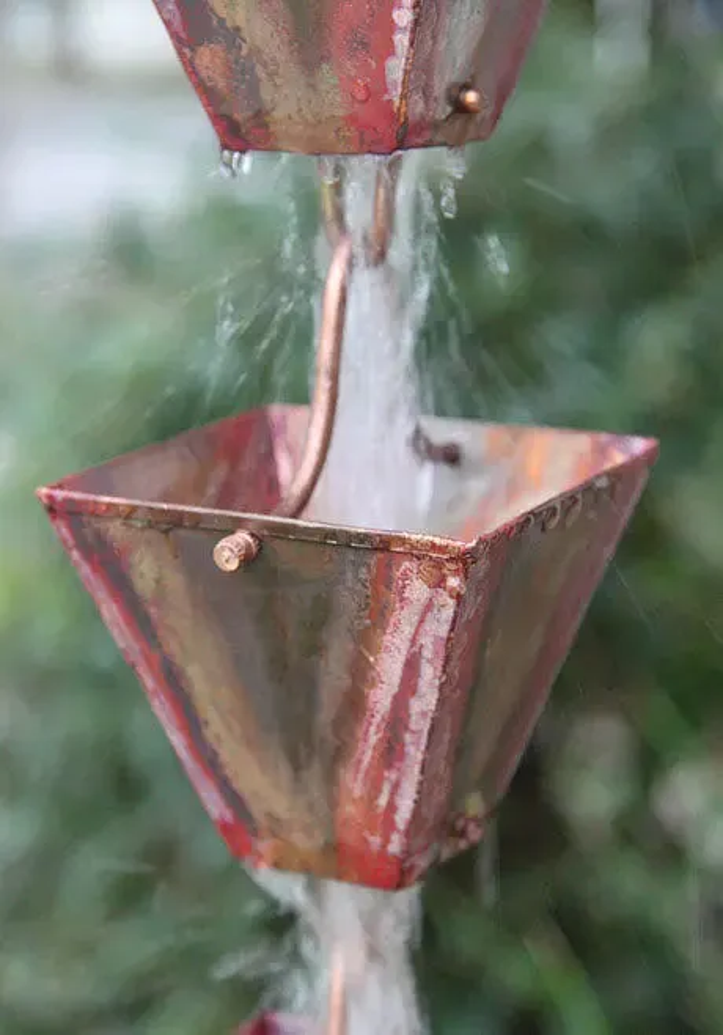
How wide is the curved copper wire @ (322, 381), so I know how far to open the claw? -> 0.4cm.
